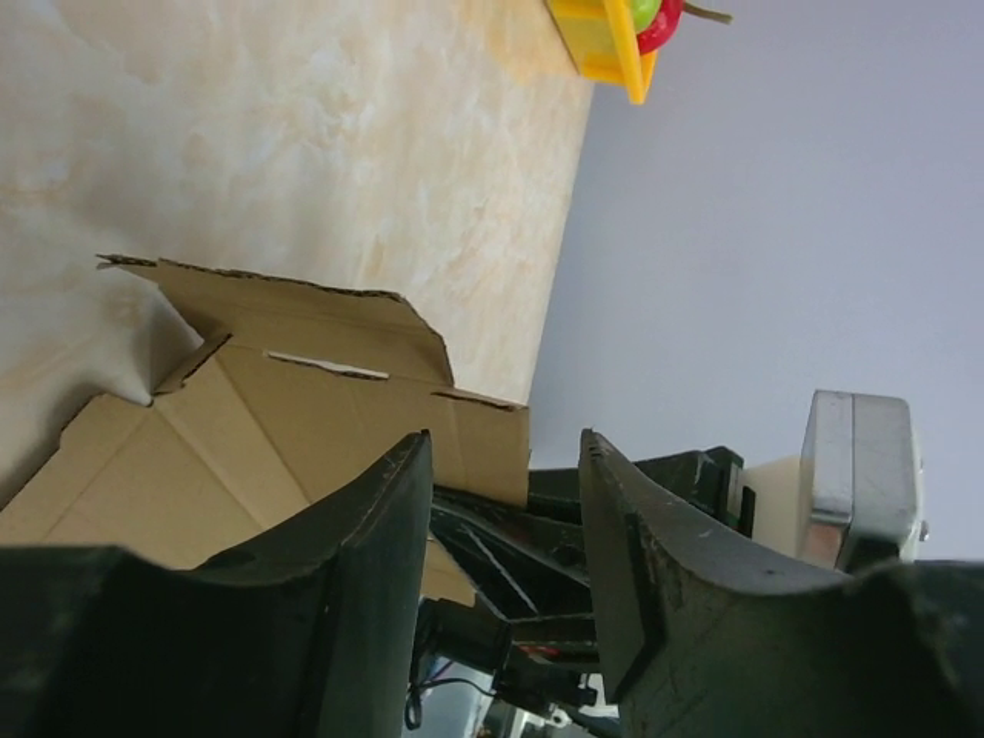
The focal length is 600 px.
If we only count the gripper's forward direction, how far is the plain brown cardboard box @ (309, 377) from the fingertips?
0.04 m
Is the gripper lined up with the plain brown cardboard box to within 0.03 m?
no
